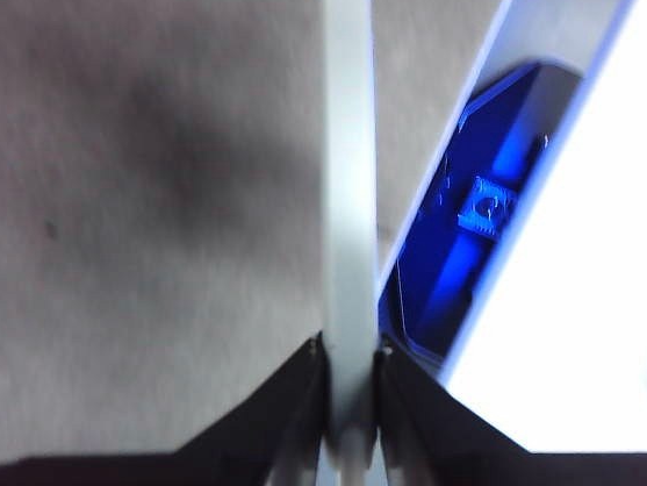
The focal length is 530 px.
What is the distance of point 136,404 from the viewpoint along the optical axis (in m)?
0.261

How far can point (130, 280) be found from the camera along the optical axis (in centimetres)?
25.7

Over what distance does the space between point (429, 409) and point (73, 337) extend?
0.220 meters

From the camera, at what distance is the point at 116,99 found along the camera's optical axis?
0.253m

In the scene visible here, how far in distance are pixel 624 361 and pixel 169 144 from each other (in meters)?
0.239

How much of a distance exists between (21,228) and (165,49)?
4.30 inches

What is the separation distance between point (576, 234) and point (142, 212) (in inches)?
8.07

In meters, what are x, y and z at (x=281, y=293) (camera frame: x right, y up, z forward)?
(-0.020, -0.024, 0.253)

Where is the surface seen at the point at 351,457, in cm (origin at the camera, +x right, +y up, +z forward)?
(0.6, -4.6, 11.3)

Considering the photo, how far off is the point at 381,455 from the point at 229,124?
6.62 inches

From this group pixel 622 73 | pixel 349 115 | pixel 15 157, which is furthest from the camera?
pixel 15 157

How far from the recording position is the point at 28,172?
25.8 cm

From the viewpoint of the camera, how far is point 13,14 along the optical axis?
0.836 feet

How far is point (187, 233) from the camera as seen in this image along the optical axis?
0.254m

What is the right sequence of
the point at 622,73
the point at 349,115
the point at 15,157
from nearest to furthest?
1. the point at 349,115
2. the point at 622,73
3. the point at 15,157

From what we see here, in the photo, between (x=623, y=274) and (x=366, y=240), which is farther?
(x=623, y=274)

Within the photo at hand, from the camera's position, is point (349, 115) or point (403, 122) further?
point (403, 122)

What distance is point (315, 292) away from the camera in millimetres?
252

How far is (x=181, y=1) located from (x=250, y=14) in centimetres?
3.2

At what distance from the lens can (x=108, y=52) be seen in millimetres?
252

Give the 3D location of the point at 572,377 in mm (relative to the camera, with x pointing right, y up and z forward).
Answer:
(119, -64, 248)

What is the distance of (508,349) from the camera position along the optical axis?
0.248 meters
